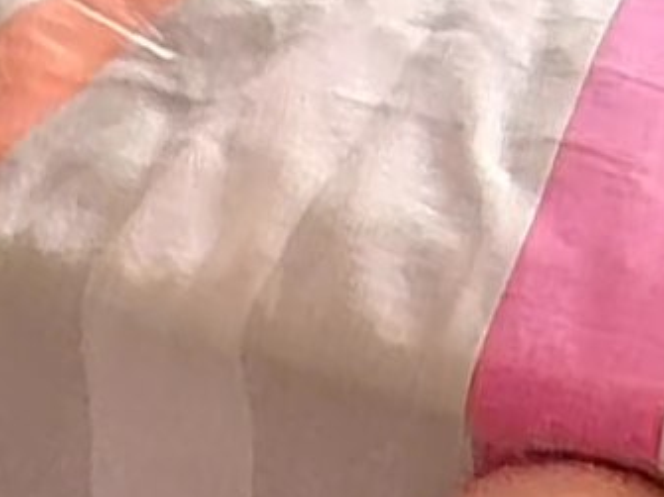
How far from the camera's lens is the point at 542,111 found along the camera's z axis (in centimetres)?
58.1

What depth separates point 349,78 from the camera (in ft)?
1.951

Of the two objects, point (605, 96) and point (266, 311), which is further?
point (605, 96)

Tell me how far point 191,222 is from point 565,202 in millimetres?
136

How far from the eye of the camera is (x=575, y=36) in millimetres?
672

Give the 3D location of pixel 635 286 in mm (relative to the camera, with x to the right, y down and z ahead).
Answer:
(101, 12, 482)

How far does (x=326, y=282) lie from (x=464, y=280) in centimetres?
4.8

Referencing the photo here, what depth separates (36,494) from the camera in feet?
1.748

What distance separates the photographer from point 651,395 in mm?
441

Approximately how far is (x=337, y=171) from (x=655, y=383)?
0.145 m

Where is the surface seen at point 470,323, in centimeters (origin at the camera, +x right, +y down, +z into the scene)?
(4.5, 2.4, 46.3)

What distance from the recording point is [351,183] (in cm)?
52.1

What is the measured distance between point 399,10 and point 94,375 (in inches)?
10.30

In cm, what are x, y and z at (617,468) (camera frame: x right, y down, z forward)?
(8.7, 6.7, 44.2)

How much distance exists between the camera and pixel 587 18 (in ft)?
2.264

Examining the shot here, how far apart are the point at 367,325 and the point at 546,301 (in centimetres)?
6.0

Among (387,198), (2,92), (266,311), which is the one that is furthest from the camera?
(2,92)

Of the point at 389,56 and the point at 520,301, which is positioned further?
the point at 389,56

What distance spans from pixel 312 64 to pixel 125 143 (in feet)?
0.335

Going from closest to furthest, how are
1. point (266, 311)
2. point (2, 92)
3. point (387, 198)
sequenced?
point (266, 311) < point (387, 198) < point (2, 92)

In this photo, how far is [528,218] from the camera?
503mm

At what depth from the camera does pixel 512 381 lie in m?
0.448
